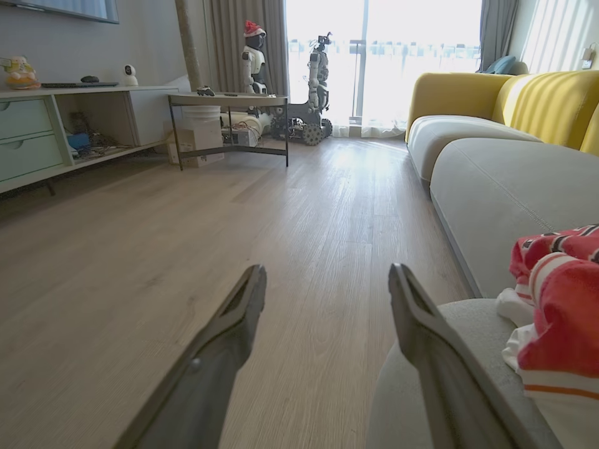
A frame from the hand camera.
Prompt: Please tell me the depth of the seat located at (518, 181) as seen from the camera.
Response: about 0.74 m

Prompt: Which has more distance from the camera: the surface at (374, 160) or the surface at (357, 224)?
Response: the surface at (374, 160)

Prompt: The low console located at (7, 138) is how far from the camera?
Response: about 1.34 m

Prompt: Which has the lower depth value, the surface at (334, 32) or the surface at (170, 141)?
Response: the surface at (170, 141)

